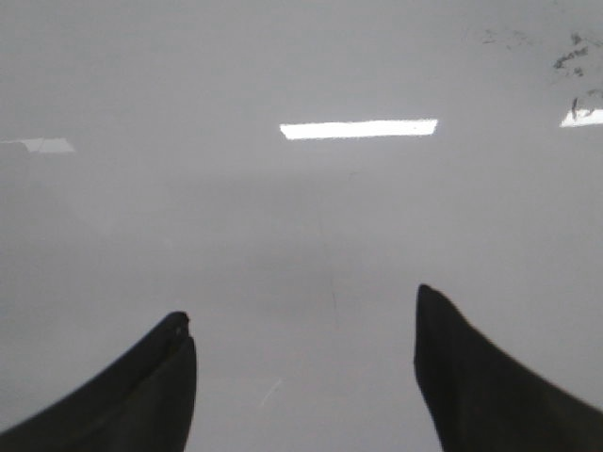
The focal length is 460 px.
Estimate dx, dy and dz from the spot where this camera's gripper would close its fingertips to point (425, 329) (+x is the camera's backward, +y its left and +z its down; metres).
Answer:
(0.010, -0.026, -0.006)

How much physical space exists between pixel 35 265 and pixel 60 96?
13.5 centimetres

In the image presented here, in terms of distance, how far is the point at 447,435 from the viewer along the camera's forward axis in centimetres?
9.8

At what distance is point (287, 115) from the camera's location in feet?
1.099

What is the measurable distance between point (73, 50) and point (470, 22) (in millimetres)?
283

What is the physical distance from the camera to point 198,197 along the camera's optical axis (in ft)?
1.136

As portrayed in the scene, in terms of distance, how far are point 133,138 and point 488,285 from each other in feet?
0.929

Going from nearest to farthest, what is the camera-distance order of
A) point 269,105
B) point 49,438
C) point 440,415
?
1. point 49,438
2. point 440,415
3. point 269,105

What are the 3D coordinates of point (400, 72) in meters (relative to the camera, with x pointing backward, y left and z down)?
(-0.329, -0.072, -0.100)

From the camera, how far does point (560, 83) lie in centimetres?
32.7

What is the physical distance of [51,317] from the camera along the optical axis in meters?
0.380

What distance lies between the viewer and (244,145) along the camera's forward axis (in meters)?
0.339

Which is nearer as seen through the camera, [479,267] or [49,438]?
[49,438]

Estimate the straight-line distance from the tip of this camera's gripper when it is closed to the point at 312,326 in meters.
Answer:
0.242

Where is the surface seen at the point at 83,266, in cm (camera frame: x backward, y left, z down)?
(-36.9, 17.0, 4.1)

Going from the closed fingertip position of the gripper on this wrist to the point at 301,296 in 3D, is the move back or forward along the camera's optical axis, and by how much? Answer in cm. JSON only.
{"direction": "forward", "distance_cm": 23.4}

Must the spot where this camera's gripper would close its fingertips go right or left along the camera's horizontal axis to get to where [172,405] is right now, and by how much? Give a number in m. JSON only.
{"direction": "left", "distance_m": 0.029}

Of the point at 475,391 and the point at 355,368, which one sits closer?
the point at 475,391

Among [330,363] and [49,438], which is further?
[330,363]

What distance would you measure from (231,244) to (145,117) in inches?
4.42

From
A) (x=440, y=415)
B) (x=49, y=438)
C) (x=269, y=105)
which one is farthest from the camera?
(x=269, y=105)

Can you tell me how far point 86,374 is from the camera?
1.248 ft

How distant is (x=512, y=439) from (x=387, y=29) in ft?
1.005

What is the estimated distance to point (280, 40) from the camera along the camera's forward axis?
0.330 m

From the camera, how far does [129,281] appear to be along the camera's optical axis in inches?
14.41

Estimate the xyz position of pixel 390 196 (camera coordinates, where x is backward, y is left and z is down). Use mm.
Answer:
(-338, -67, -14)

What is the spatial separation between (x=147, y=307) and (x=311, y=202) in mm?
154
